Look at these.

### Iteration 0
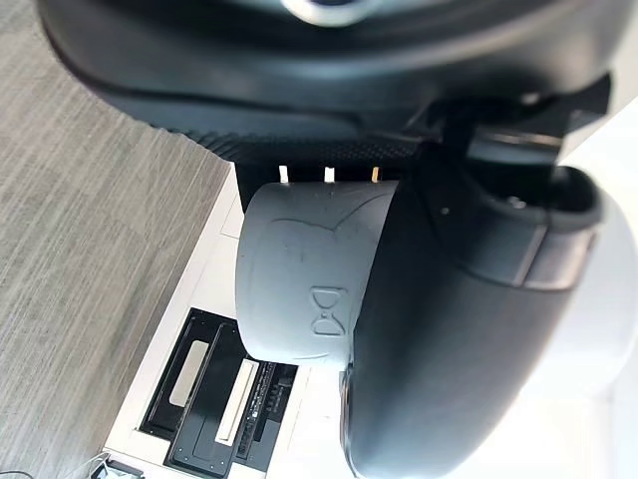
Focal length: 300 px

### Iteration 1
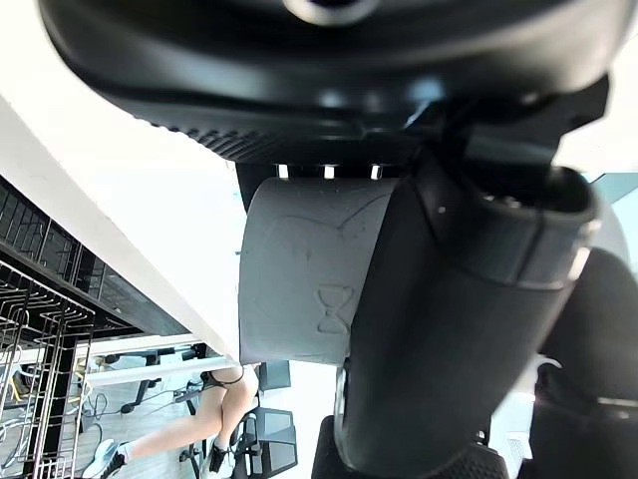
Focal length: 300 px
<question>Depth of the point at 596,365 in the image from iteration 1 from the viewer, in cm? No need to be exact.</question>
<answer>About 6cm from the camera.</answer>
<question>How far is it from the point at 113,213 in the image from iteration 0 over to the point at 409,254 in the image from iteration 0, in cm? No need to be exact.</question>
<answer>~128cm</answer>
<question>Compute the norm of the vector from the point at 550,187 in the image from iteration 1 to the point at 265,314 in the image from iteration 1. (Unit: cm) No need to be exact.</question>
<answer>It comes to 7cm.</answer>
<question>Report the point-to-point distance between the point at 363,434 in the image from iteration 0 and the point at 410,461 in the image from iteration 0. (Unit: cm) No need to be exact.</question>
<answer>roughly 1cm</answer>
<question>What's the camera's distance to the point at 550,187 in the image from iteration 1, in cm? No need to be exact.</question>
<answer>It's 5cm away.</answer>
